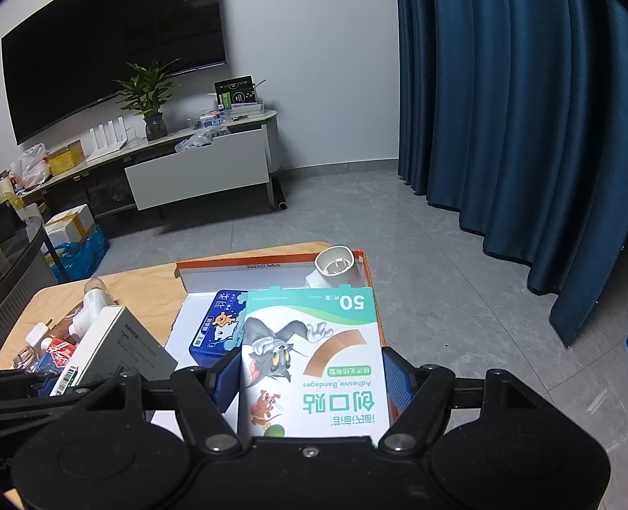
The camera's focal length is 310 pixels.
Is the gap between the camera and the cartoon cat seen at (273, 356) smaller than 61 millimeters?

No

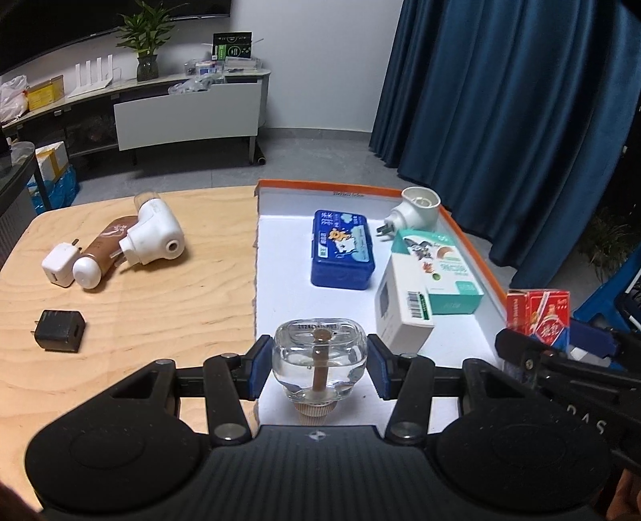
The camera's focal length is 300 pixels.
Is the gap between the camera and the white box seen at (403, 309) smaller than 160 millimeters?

No

